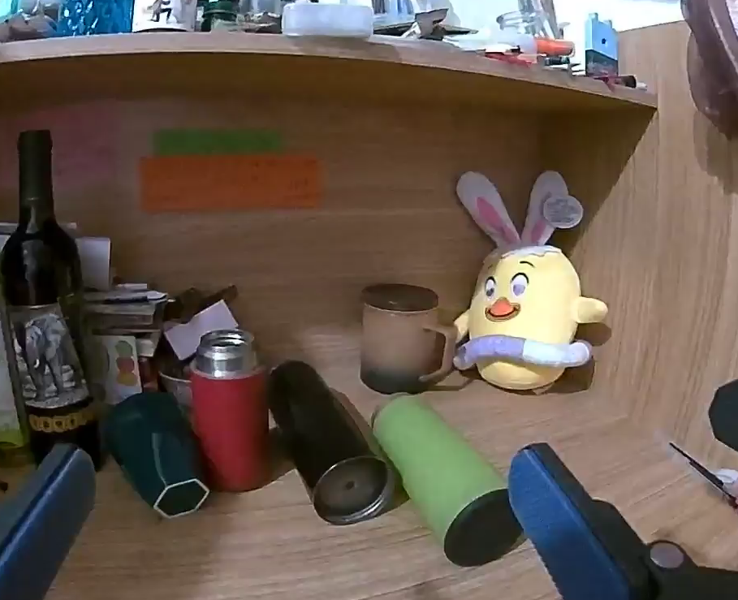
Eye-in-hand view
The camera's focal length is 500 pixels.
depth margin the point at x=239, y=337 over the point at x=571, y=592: 0.31 m
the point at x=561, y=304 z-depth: 0.55 m
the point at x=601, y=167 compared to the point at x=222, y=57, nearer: the point at x=222, y=57
